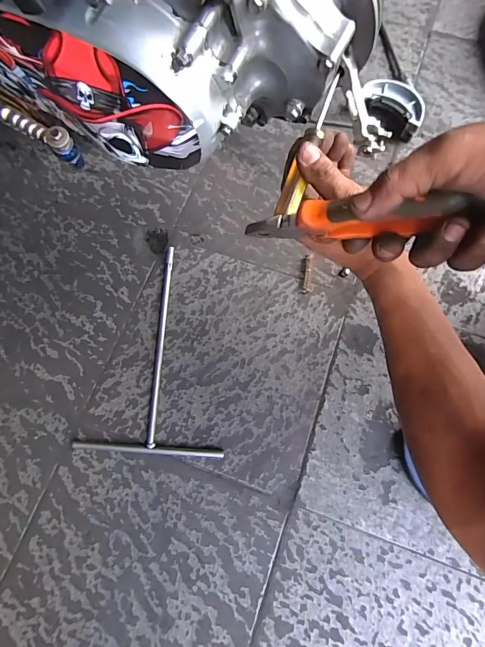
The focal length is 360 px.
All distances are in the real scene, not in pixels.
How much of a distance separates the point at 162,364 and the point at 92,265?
0.648 ft

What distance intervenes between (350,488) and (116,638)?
0.320m

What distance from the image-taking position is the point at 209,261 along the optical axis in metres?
0.558

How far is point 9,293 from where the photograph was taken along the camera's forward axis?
0.545 metres

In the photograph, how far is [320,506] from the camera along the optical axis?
0.449 meters

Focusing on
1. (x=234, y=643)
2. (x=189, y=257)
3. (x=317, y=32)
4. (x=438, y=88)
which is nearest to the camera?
(x=317, y=32)

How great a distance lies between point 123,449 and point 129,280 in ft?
0.800

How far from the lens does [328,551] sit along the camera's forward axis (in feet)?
1.421

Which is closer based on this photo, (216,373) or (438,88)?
(216,373)

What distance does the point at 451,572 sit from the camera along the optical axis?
1.401 ft

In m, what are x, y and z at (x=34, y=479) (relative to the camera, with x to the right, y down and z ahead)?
(-0.266, 0.200, 0.462)

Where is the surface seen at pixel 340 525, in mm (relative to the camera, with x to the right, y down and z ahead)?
(120, 248, 443)

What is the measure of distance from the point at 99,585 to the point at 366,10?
638 mm

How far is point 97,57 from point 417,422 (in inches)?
14.49

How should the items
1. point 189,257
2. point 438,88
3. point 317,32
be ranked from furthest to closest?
point 438,88 → point 189,257 → point 317,32

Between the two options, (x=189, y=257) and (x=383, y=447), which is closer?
(x=383, y=447)

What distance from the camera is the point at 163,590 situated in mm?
422

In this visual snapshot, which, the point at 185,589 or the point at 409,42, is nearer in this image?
the point at 185,589

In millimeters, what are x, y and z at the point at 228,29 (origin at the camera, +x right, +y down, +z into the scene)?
(-11, -227, 279)

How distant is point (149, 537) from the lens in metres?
0.439

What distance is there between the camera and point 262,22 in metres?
0.276

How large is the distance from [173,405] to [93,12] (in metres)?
0.408

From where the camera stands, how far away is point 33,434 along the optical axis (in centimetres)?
48.0
